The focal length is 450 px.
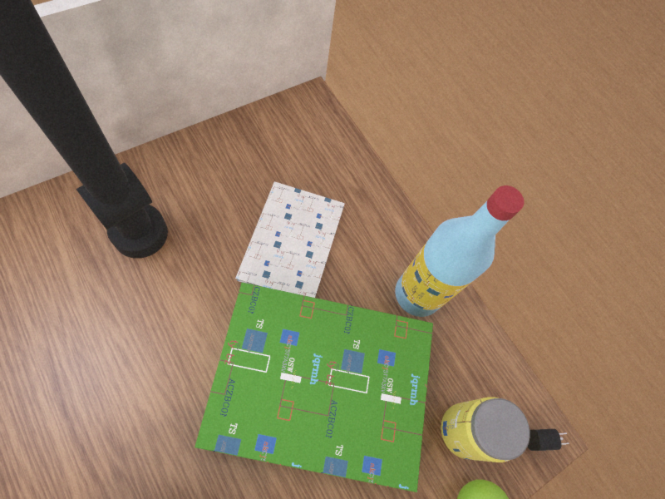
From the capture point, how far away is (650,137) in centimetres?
198.0

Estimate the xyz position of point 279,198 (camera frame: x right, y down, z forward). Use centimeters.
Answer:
(-8.6, -8.3, 73.5)

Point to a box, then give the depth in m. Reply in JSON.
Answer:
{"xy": [321, 387], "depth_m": 0.587}

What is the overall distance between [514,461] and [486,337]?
17.3 cm

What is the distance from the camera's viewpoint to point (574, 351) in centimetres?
155.3

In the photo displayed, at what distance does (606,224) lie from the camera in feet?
5.82

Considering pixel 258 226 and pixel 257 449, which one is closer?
pixel 257 449

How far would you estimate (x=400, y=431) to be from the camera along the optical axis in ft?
1.89

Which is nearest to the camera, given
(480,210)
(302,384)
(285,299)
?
(480,210)

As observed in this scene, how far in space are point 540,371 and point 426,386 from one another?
109.7 cm

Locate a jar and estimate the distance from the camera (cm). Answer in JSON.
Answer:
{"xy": [485, 430], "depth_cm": 52.6}

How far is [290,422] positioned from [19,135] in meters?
0.53

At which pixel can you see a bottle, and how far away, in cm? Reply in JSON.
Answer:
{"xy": [455, 254], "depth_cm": 50.9}

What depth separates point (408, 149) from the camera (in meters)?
1.81

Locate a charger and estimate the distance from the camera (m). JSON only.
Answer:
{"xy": [544, 440], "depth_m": 0.606}

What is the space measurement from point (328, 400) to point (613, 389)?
4.455 feet

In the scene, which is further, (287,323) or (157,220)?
(157,220)

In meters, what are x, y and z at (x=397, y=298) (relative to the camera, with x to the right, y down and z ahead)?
(0.101, 0.076, 0.696)

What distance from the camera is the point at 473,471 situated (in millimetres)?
616

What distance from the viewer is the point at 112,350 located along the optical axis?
624 mm

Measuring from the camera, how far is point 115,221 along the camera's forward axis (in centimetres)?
57.3
